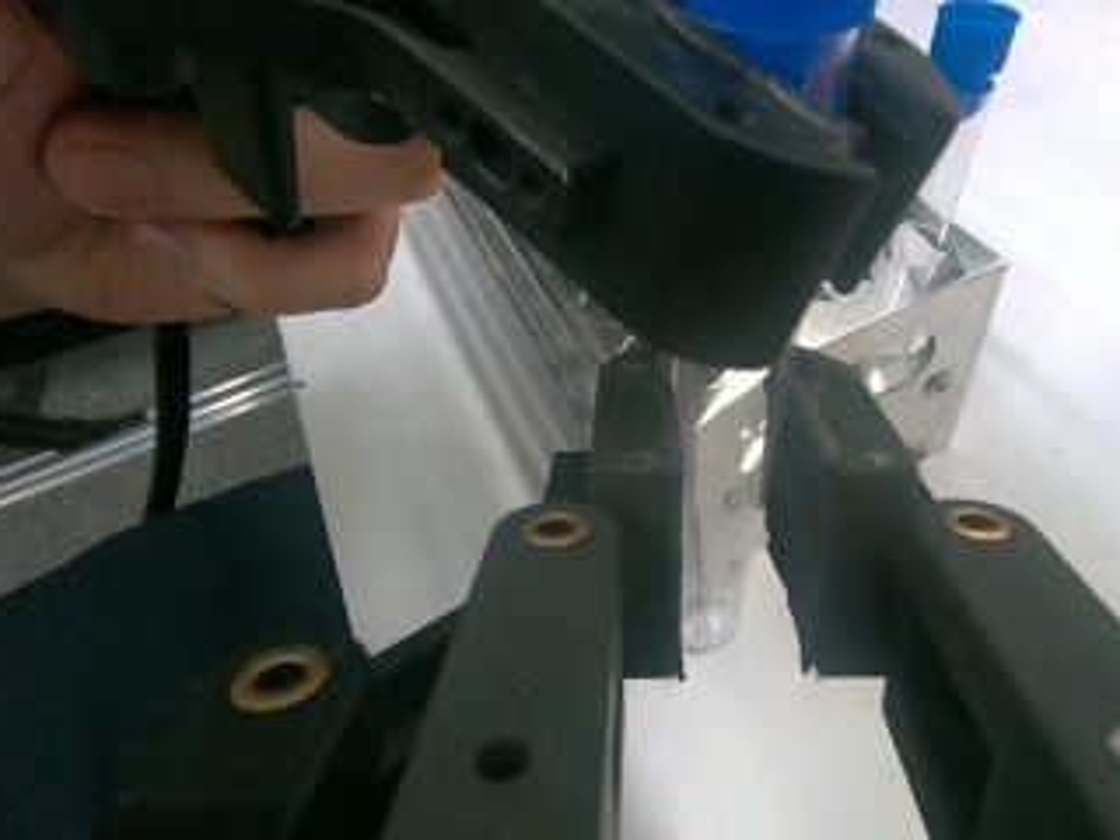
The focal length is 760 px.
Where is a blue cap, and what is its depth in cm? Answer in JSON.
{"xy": [967, 71], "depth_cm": 15.6}
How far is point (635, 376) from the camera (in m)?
0.09
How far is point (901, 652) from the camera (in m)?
0.08
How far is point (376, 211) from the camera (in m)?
0.15
